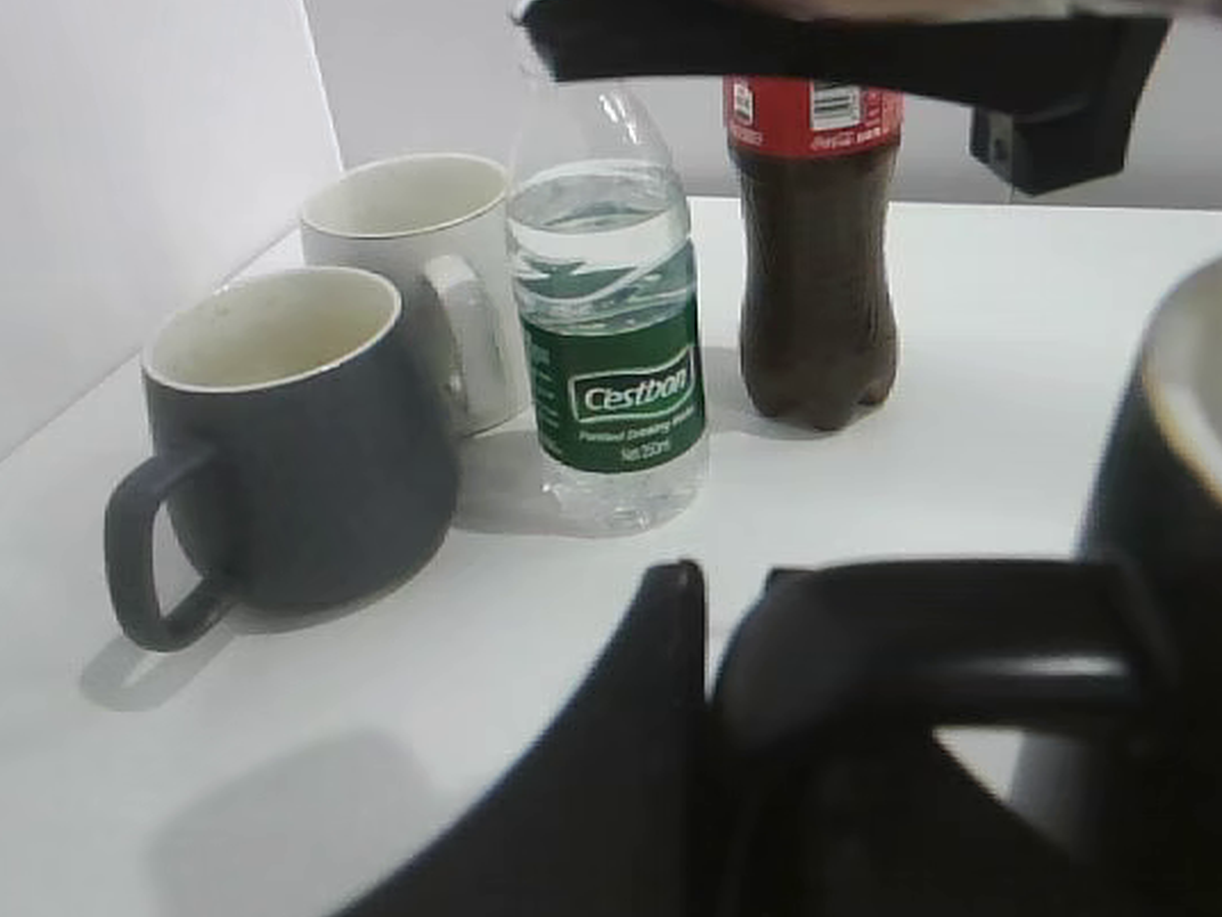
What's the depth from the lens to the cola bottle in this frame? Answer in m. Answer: approx. 0.397 meters
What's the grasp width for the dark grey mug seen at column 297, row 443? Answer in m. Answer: approx. 0.102 meters
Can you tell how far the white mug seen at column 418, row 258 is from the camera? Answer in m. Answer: approx. 0.407 meters
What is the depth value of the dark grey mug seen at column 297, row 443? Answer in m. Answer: approx. 0.329 meters
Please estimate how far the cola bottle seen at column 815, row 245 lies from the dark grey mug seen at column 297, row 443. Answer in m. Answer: approx. 0.183 meters
